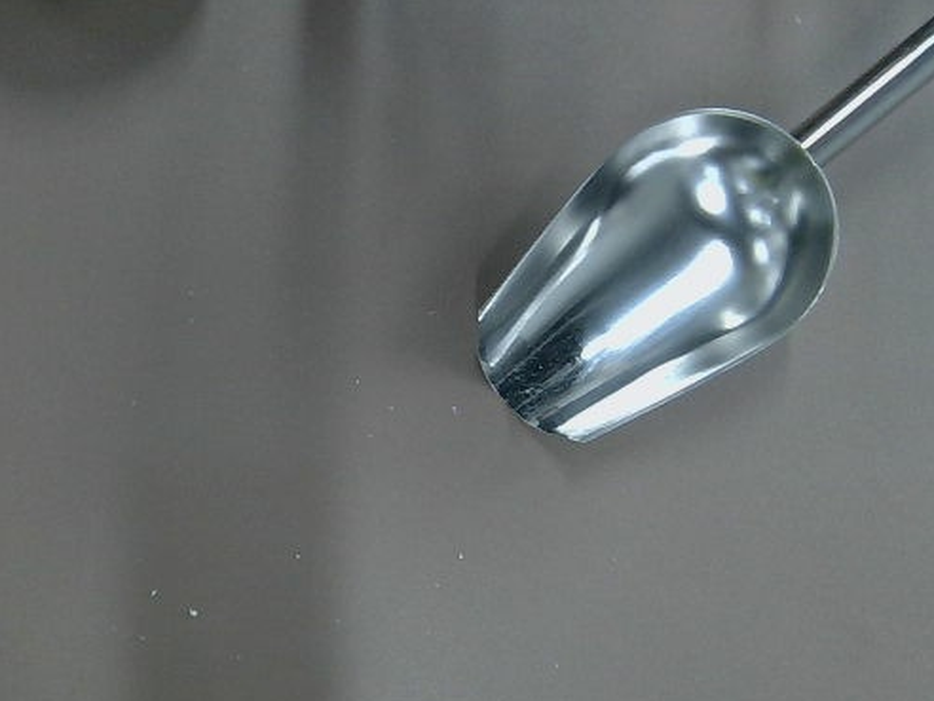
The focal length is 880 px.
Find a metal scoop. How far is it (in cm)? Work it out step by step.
Location: (657, 278)
Edges: (704, 108), (811, 307)
Size in the image = √((811 - 704)² + (307 - 108)²) = 226 px
True size ≈ 8.9 cm
Depth = focal length · true size / size in the image = 880 · 8.9 / 226 = 34.7 cm
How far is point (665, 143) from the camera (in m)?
0.35
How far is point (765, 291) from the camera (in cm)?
35.9
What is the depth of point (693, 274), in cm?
36.1
